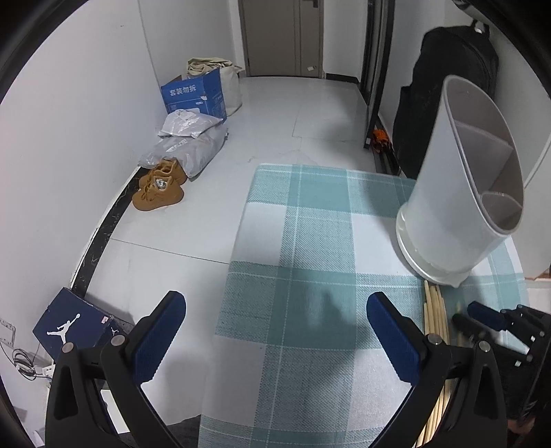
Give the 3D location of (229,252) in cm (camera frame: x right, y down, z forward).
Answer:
(-14.9, 5.4, 69.3)

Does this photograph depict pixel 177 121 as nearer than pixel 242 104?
Yes

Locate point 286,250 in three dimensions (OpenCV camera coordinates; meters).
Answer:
(0.011, 0.014, 0.204)

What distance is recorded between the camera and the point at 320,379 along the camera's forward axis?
0.136 metres

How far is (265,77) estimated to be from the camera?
187.4 centimetres

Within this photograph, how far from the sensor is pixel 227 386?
133mm

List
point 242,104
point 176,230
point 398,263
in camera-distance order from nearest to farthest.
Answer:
point 398,263, point 176,230, point 242,104

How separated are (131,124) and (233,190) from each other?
642 millimetres

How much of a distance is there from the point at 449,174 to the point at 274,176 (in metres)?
0.201

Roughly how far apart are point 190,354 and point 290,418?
1.683 feet

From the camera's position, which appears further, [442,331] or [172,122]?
[172,122]

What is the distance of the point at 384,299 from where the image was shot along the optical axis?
0.092m

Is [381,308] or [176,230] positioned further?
[176,230]

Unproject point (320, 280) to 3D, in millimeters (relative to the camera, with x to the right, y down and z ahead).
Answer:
(41, 40, 185)

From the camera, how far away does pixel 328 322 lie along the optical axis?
0.535 ft

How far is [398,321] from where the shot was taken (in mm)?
74

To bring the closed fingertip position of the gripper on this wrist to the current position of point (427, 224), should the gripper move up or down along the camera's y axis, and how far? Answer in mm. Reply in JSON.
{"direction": "up", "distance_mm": 44}

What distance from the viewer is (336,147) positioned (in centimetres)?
100.5

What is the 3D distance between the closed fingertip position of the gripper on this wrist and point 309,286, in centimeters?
6.1

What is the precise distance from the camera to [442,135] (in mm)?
103

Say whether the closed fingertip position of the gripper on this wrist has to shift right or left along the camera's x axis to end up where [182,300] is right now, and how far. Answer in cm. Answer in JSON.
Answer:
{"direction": "left", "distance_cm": 5.0}

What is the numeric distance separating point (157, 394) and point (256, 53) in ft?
9.043

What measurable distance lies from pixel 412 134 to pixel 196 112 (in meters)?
1.047

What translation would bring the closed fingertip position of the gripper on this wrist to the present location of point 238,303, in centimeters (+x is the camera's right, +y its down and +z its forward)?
(-3.1, 2.3, 4.4)

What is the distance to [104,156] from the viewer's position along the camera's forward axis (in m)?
0.652

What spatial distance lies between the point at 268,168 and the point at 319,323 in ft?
0.661

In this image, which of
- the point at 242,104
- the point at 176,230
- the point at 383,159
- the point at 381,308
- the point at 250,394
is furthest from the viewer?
the point at 242,104
